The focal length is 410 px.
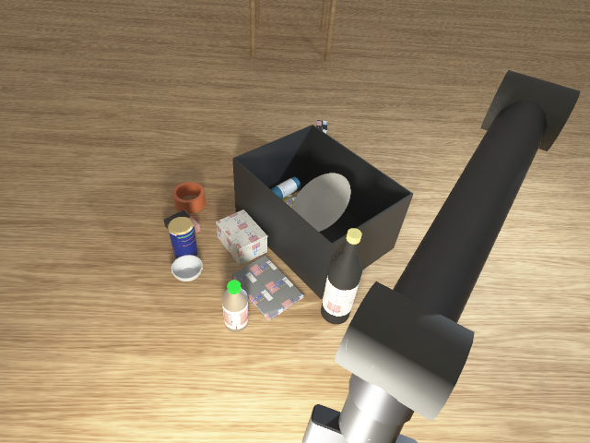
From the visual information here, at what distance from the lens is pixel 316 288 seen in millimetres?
1084

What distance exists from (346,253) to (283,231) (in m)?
0.254

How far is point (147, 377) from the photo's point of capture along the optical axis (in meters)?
0.917

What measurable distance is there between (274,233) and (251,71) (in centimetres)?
114.0

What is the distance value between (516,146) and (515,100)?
0.111 metres

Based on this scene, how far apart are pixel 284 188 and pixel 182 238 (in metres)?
0.350

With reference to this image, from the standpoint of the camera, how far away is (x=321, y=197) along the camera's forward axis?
48.17 inches

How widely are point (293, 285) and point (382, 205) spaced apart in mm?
348

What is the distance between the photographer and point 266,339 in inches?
39.45

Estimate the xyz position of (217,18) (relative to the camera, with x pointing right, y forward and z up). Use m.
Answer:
(-0.460, 2.414, 1.193)

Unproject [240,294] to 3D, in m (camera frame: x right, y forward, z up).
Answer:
(-0.125, 0.930, -0.167)

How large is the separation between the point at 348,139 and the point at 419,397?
4.406ft

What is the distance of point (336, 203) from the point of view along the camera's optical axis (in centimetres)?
117.3

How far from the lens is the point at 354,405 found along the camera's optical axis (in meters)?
0.438

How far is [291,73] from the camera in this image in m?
1.991

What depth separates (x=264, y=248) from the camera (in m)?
1.173

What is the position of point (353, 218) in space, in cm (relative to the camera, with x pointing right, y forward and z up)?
(18.7, 131.2, 1.0)

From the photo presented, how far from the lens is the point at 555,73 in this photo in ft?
7.165
